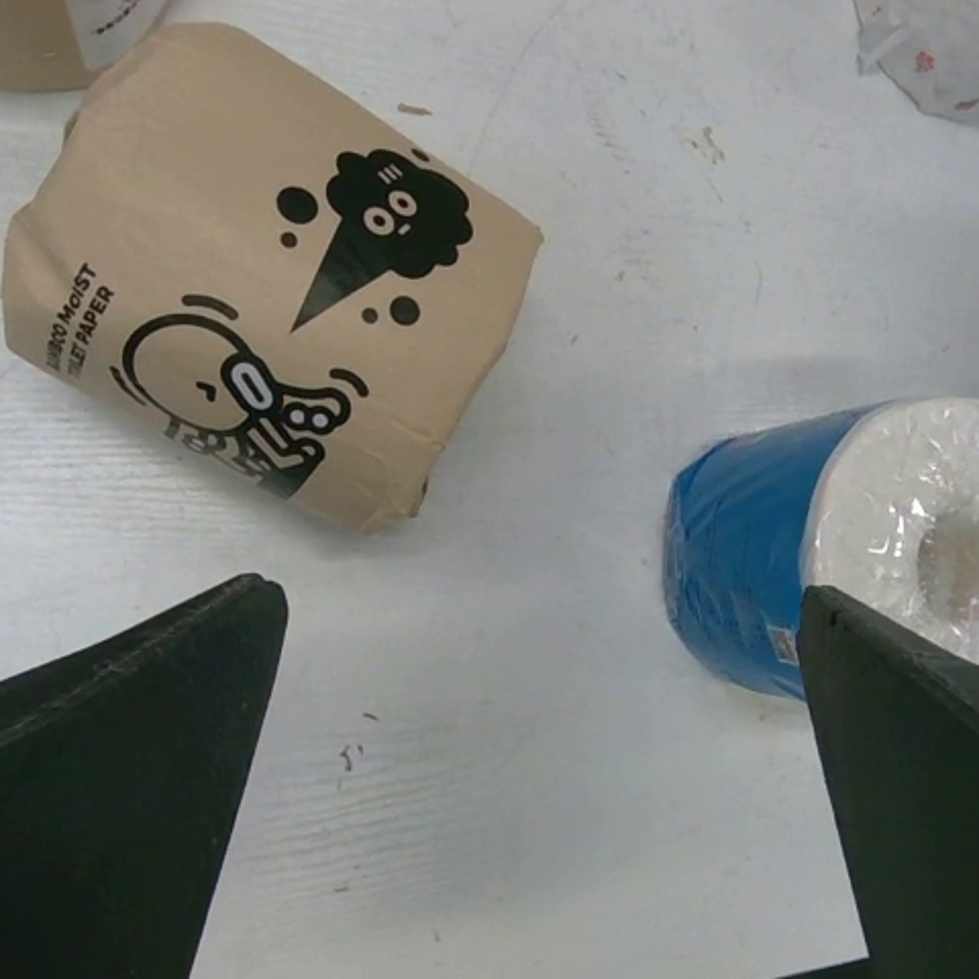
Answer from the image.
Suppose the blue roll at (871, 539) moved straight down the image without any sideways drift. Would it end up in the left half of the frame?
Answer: No.
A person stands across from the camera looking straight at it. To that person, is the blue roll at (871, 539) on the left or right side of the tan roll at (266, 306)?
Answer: Left.
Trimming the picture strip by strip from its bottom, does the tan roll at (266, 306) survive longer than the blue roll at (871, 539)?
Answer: Yes.
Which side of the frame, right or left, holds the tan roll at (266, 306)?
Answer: Left.
